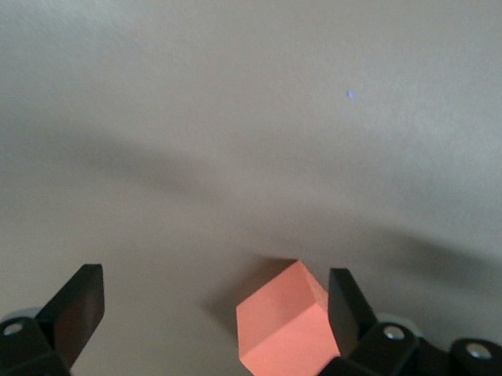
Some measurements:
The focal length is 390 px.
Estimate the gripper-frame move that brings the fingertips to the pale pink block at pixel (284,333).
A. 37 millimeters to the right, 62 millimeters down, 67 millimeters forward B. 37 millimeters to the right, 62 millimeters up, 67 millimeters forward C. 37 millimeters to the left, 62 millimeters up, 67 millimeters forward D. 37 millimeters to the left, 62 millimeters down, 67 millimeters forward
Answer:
A.
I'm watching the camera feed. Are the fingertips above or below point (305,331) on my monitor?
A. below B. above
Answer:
B.
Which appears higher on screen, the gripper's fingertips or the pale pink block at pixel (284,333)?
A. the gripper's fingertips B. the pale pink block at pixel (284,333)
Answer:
A.
